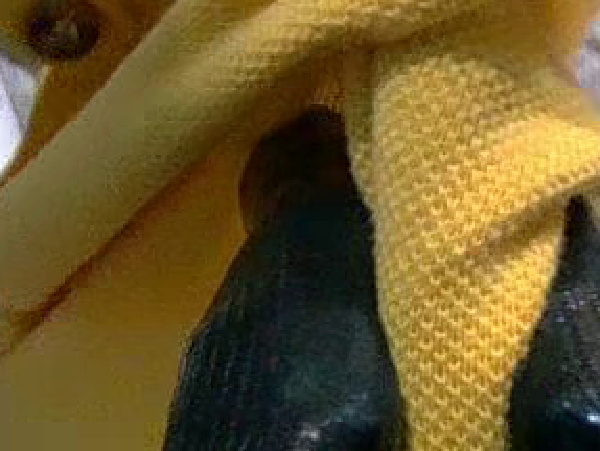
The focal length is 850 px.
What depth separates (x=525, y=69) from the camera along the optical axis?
0.065 m

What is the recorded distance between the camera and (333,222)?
6.7 centimetres

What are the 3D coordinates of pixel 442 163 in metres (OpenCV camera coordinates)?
(0.010, -0.005, 0.062)

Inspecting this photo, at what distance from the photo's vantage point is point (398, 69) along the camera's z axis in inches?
2.53

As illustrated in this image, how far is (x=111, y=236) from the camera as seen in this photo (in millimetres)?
107

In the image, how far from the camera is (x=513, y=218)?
0.061 metres

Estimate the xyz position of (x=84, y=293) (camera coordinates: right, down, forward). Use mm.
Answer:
(-30, 9, 122)

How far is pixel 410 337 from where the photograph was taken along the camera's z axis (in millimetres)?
60

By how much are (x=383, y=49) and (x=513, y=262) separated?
0.019 metres

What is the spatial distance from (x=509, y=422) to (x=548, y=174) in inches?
0.70

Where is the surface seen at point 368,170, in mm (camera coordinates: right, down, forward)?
(5, -4, 67)

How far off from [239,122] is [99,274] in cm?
4.7

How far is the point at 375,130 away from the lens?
0.066 meters

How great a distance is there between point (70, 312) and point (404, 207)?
0.077 meters

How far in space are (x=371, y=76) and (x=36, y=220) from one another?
59mm

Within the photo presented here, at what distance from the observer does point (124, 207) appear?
3.93 inches

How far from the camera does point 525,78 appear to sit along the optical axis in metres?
0.064
